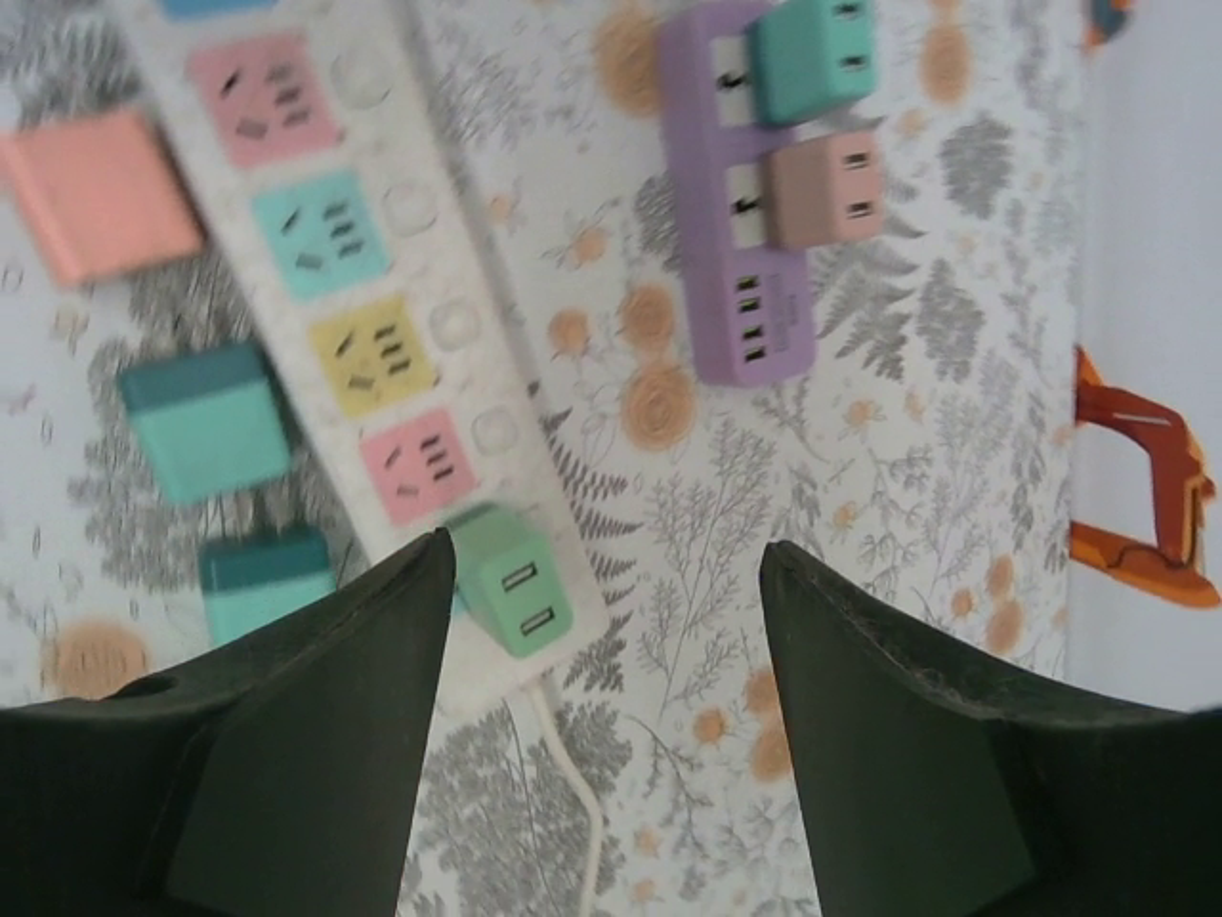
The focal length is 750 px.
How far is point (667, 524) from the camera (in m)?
0.364
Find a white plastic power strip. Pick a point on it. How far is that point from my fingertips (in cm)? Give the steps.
Where the fingertips would meet: pixel (606, 552), depth ~ 14.9 cm
White plastic power strip: pixel (358, 52), depth ~ 23.8 cm
Forward = object depth - fingertip depth = 23.8 - 14.9 = 8.9 cm
Right of the fingertips ~ -8.0 cm
Down from the fingertips ~ -14.8 cm
Distance = sqrt(forward**2 + right**2 + down**2) = sqrt(8.9**2 + (-8.0)**2 + (-14.8)**2) = 19.0 cm
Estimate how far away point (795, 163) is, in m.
0.297
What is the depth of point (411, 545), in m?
0.136
